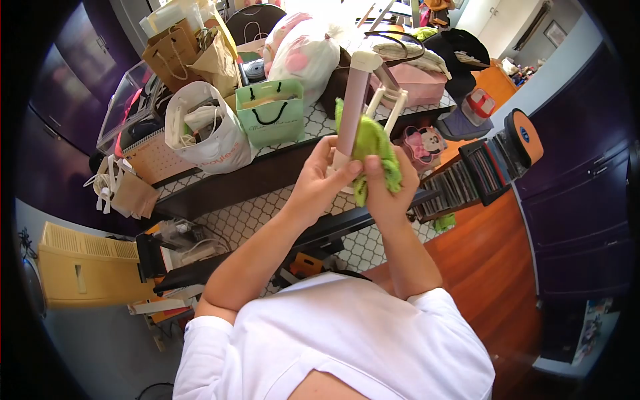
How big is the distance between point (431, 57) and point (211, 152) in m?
0.745

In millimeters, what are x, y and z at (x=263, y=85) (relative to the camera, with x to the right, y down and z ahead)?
(-153, -245, 409)

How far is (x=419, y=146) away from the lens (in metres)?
0.713

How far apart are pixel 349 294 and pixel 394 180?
0.507 feet

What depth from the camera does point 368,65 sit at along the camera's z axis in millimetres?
156

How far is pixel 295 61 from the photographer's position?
373 mm

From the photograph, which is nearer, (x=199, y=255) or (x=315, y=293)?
(x=315, y=293)

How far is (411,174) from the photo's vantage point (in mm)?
212

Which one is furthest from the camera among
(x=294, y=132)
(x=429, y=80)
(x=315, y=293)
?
(x=429, y=80)

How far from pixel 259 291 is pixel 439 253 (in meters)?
1.492

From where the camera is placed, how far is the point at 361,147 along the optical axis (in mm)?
221

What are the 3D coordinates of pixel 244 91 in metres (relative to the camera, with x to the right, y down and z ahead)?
(-0.202, -0.235, 0.410)

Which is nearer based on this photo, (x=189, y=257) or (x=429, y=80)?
(x=429, y=80)

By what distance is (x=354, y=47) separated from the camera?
2.401 feet

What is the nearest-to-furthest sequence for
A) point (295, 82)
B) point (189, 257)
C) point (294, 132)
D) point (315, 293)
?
point (315, 293) → point (295, 82) → point (294, 132) → point (189, 257)

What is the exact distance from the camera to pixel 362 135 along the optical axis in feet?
0.705

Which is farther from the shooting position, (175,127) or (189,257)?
(189,257)

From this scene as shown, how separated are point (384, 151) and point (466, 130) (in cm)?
86.2

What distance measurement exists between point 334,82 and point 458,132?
0.636 metres

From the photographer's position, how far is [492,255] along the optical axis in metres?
1.227

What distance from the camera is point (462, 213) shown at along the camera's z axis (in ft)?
4.754

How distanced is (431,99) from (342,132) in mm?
583

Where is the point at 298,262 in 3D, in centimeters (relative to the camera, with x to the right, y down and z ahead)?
(-9.9, 21.7, 59.8)
